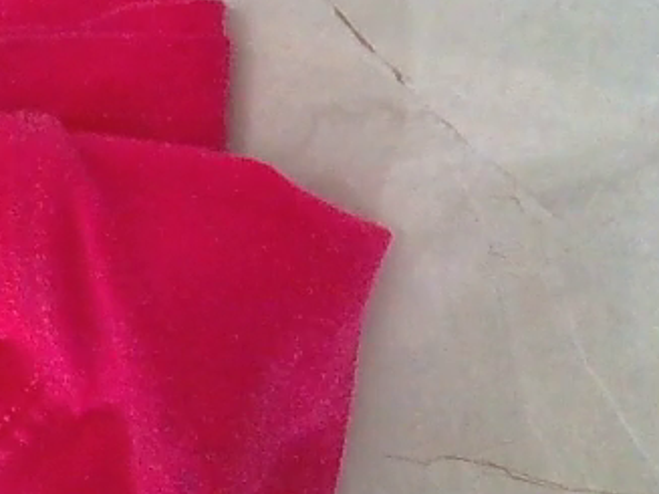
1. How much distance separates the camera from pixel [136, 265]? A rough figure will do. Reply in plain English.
5 inches or so.
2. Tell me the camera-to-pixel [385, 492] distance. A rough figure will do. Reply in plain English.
Estimated at 5 inches.
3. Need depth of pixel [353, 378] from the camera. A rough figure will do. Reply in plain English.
It's roughly 5 inches from the lens.
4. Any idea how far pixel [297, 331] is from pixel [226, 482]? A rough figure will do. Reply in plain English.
About 1 inch apart.
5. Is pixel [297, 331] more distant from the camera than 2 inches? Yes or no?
yes
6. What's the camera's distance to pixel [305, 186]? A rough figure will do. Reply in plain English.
It's roughly 5 inches from the lens.
